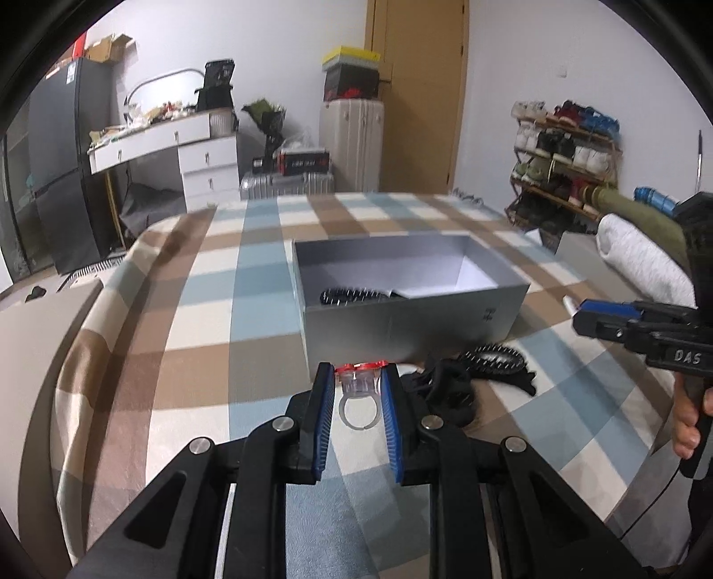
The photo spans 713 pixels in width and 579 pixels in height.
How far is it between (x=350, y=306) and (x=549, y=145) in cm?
155.3

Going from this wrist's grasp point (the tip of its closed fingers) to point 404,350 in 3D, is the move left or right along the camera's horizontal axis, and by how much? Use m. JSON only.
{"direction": "right", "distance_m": 0.035}

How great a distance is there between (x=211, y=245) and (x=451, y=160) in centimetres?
235.4

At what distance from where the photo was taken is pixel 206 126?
3.478ft

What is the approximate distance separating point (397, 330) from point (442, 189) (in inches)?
95.84

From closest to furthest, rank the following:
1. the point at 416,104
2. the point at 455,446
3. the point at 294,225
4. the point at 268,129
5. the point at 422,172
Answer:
the point at 455,446, the point at 294,225, the point at 268,129, the point at 416,104, the point at 422,172

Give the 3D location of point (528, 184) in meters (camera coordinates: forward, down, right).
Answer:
(1.257, -0.699, 0.997)

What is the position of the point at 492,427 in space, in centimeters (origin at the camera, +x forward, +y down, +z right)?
(16.3, 8.7, 9.6)

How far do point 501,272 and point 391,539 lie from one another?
0.229 meters

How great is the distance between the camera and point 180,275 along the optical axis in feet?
0.952

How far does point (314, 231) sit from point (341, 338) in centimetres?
27.7

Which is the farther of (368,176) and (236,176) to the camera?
(368,176)

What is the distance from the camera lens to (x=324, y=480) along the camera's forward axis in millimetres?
133

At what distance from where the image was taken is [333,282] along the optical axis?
0.258 m

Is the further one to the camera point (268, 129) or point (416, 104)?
point (416, 104)

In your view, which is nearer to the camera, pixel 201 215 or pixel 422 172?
pixel 201 215

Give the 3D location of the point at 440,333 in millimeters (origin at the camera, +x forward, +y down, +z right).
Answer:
(196, 22, 62)

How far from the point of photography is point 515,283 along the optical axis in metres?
0.212

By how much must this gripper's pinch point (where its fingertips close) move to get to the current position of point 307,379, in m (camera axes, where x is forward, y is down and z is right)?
(0.062, 0.020, -0.036)

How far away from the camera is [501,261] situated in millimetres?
228

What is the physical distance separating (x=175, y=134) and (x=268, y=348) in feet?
4.969

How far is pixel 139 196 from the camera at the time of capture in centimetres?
129.9

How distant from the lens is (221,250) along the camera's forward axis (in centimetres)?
34.8

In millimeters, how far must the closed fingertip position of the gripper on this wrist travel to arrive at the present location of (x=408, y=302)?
62

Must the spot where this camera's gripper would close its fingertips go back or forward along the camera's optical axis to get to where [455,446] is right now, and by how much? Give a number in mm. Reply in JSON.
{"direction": "back", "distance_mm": 64}

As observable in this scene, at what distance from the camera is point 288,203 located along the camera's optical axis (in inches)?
20.59

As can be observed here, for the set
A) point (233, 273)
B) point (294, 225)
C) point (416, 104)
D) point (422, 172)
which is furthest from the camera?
point (422, 172)
